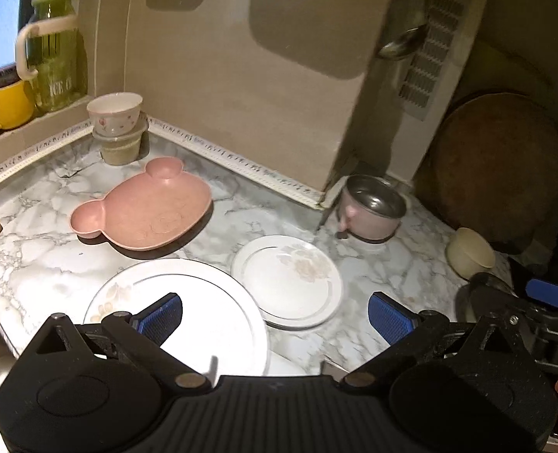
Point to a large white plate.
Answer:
[186, 309]

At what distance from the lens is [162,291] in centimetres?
32.0

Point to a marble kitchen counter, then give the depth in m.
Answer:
(376,274), 0.455 m

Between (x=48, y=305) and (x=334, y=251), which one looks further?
(x=334, y=251)

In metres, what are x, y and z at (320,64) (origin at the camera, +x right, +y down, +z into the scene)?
(0.057, -0.216, 0.342)

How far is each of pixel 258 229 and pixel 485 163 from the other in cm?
49.9

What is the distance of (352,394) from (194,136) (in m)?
0.527

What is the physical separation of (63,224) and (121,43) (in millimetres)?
381

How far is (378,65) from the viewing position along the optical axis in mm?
371

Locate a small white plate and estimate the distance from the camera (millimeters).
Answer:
(287, 278), 407 millimeters

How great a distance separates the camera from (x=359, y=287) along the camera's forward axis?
0.427 metres

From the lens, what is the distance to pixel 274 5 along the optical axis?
0.315 m

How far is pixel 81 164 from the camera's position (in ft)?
1.594

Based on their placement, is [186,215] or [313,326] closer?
[313,326]

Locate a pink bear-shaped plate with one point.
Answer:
(148,208)

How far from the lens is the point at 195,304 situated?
1.044 feet

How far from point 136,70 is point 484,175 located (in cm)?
77.4

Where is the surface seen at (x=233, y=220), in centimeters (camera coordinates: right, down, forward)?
(-7.5, -1.0, 47.2)

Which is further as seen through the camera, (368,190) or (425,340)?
(368,190)

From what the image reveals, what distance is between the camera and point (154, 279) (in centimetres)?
32.4

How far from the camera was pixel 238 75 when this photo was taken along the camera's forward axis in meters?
0.403
